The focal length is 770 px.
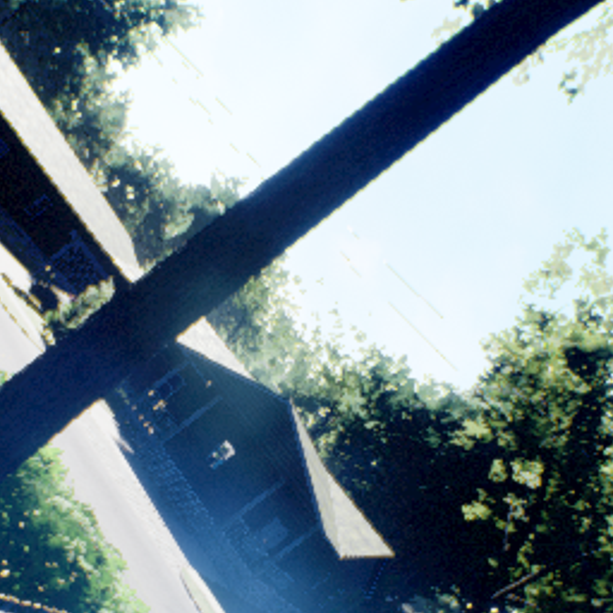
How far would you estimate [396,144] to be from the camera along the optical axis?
658 centimetres

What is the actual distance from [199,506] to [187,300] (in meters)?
26.4

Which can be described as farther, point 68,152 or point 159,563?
point 68,152

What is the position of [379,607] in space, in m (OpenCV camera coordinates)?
(5.80, 23.84, 58.01)

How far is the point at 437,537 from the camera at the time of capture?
5059 centimetres

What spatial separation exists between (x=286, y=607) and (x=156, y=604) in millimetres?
20810

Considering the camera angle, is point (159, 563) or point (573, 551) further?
point (573, 551)

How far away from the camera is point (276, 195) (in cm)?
639

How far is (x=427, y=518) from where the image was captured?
5361 centimetres

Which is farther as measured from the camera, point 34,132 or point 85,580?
point 34,132

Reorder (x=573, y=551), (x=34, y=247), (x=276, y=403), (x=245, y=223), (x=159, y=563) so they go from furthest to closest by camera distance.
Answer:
(x=573, y=551) > (x=34, y=247) > (x=276, y=403) > (x=159, y=563) > (x=245, y=223)

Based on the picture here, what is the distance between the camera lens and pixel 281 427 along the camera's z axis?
32610mm

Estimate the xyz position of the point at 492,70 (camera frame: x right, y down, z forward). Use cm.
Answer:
(141, -176, 668)

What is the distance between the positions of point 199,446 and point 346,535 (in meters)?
8.67

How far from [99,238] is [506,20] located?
4805 cm

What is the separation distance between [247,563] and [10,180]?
90.2ft

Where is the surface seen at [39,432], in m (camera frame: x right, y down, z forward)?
(-2.24, 1.06, 6.16)

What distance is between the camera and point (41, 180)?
47383 mm

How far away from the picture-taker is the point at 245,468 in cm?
3725

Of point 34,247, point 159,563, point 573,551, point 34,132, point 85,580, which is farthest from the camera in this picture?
point 573,551

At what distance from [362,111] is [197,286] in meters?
1.89

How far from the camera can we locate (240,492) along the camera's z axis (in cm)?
3669

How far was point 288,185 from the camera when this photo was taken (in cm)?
640
